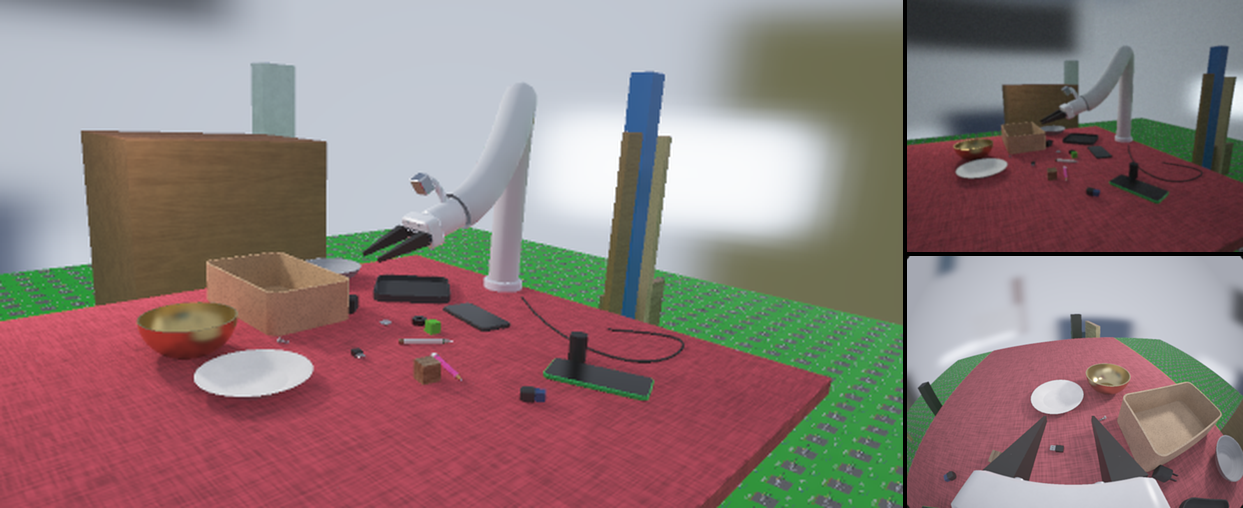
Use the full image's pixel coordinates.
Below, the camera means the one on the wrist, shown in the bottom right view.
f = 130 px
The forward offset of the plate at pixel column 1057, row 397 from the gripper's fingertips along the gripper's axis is 25.7 centimeters.
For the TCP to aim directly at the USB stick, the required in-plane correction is 3.1 centimeters to the left and 12.2 centimeters down.
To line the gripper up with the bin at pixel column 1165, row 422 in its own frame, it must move 10.2 centimeters down.
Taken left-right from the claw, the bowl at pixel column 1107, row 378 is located 12.8 centimeters to the right.
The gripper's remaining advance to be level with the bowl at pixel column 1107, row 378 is 33.4 centimeters.
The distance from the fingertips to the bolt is 20.6 centimeters.
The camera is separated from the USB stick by 24.8 centimeters.
